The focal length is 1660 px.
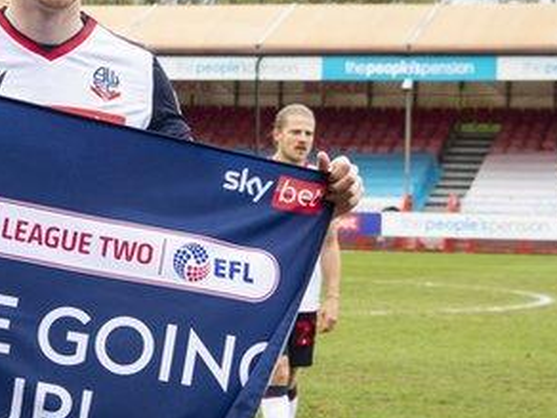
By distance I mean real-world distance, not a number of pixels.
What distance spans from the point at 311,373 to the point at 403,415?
228 centimetres

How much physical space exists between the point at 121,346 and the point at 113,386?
0.31 ft

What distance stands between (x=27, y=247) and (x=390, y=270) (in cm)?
2389

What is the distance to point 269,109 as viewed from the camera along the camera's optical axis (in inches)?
1935

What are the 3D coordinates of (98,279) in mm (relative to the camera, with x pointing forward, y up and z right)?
(3910, -167, -425)

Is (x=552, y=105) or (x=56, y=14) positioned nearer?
(x=56, y=14)

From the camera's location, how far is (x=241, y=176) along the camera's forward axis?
403cm

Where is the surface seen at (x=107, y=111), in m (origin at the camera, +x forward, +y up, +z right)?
(4.01, 0.24, -0.41)

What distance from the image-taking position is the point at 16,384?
3.85 m

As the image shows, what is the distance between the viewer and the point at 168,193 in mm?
3972

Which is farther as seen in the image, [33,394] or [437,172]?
[437,172]

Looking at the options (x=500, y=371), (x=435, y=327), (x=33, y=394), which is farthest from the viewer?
(x=435, y=327)

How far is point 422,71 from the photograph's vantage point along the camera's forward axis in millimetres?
42199

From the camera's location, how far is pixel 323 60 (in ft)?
140

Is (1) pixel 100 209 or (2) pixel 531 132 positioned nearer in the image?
(1) pixel 100 209

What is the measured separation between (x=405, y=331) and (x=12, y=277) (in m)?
13.5

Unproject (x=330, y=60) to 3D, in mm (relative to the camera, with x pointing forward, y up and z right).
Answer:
(42764, 3837, 1353)

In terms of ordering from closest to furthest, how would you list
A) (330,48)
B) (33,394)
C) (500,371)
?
(33,394) < (500,371) < (330,48)

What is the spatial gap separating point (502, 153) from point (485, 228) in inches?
429

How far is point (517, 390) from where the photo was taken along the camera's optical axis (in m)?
12.8

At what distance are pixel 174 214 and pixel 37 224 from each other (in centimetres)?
33

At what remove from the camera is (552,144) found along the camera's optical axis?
45921 mm

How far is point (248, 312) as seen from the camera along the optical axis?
3991mm
